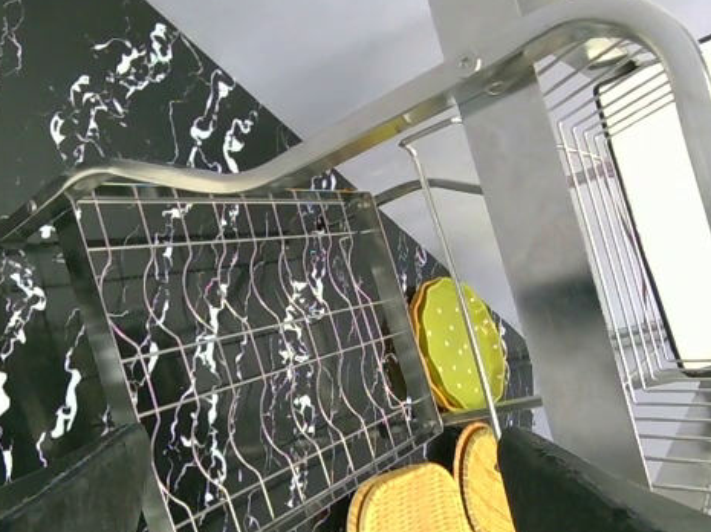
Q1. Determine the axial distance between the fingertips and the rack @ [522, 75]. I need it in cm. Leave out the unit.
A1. 11.8

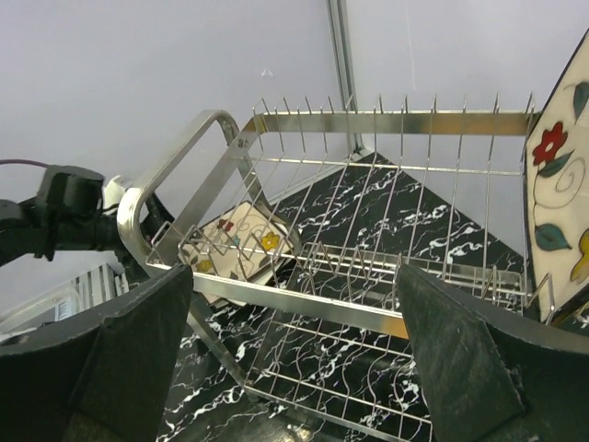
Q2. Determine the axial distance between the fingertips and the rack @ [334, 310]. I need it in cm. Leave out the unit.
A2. 4.1

